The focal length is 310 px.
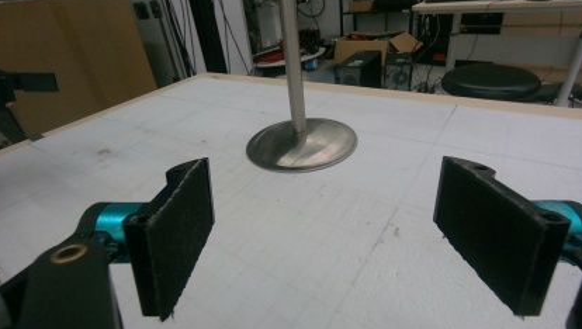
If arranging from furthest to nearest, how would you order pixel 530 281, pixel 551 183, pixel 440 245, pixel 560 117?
1. pixel 560 117
2. pixel 551 183
3. pixel 440 245
4. pixel 530 281

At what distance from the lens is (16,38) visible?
148.0cm

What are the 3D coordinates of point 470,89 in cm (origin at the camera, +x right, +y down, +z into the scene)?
(62.9, -26.4, 106.2)

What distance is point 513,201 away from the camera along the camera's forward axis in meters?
0.071

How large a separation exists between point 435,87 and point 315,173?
2151mm

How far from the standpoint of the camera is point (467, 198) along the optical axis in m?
0.088

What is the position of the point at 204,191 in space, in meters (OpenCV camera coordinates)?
(-0.027, 0.008, 0.095)

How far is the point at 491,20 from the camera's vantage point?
2045 millimetres

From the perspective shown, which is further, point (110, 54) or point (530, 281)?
point (110, 54)

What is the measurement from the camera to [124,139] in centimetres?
49.5

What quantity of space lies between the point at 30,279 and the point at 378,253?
226 millimetres

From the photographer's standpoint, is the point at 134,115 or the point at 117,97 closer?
the point at 134,115

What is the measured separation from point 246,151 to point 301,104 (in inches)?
3.73

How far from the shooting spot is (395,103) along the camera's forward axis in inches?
19.26

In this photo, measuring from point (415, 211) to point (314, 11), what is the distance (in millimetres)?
3827

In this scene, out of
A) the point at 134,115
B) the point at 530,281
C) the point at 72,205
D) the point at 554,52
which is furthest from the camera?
the point at 554,52

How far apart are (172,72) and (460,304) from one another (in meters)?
2.520

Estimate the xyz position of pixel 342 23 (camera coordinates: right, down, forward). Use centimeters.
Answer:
(58.2, -160.3, 344.7)

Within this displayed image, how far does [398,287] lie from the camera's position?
213 millimetres

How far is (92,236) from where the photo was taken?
7.0cm

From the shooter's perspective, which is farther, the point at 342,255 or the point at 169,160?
the point at 169,160

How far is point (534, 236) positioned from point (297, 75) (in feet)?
1.059

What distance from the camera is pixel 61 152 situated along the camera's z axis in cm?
48.2
